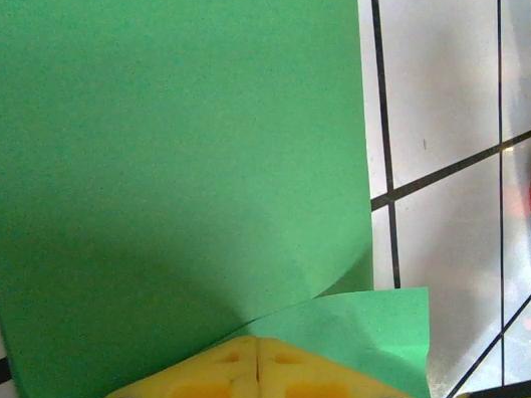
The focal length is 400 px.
How far ahead along the tool axis is the sheet at (158, 151) from the TCP? I need it in cm. Answer: 0.5 centimetres in the pointing direction.
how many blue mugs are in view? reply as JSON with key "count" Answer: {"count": 0}
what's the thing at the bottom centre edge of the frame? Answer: yellow gripper fingers
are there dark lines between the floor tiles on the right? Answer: Yes, dark lines run between the tiles.
